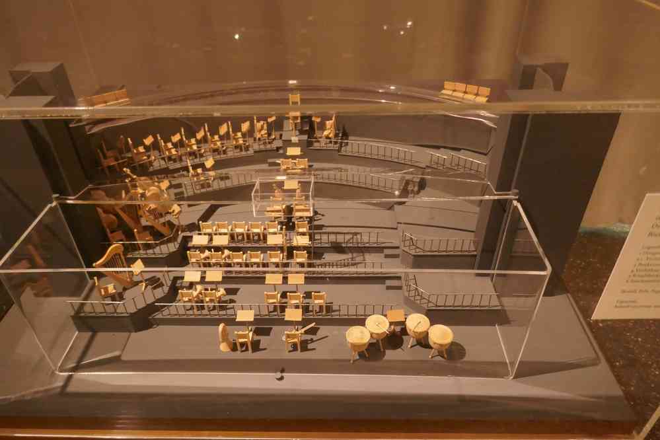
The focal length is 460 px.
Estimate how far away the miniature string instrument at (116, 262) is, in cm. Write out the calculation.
Opposite edges: (103, 255), (134, 284)
Real size ≈ 6.9 cm
Apparent size = √((134 - 103)² + (284 - 255)²) = 42 px
Depth = focal length × real size / apparent size = 460 × 6.9 / 42 = 75.6 cm
